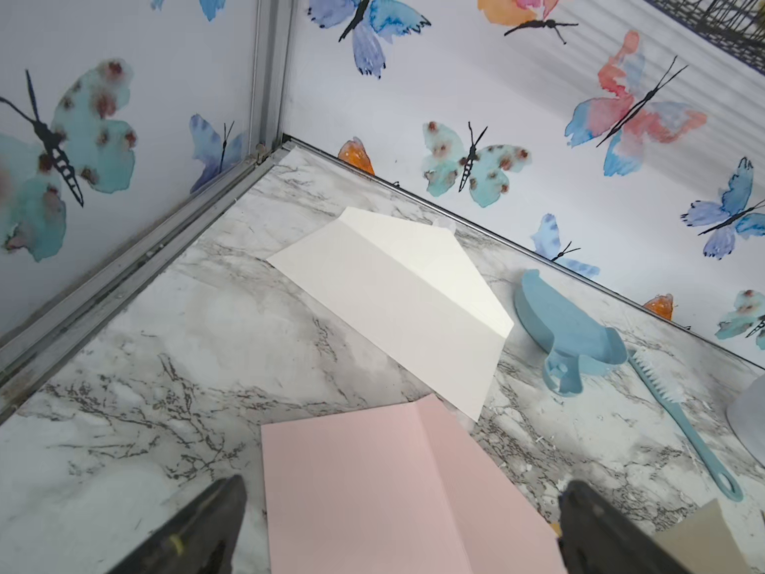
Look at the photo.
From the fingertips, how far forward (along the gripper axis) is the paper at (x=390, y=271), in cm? 26.4cm
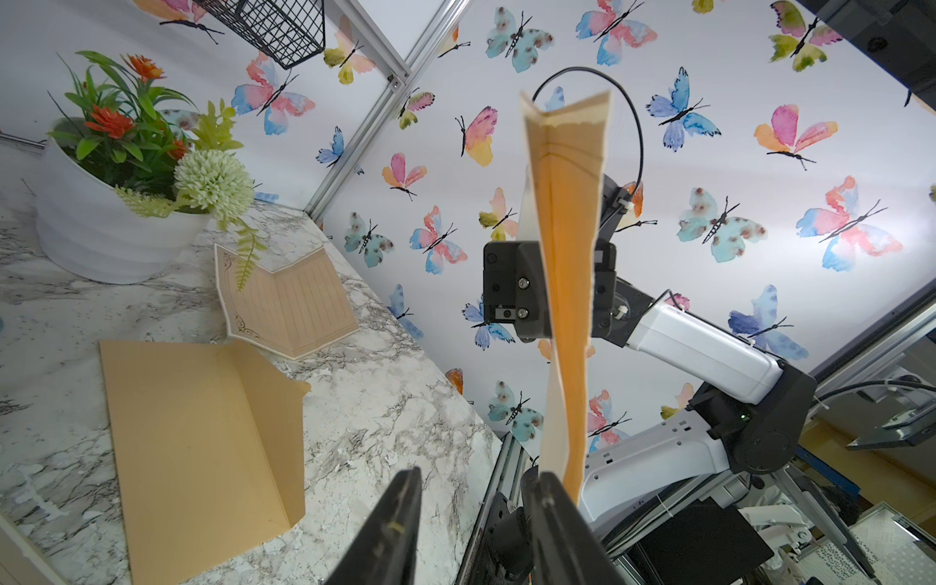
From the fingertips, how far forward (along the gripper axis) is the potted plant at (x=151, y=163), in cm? 27.7cm
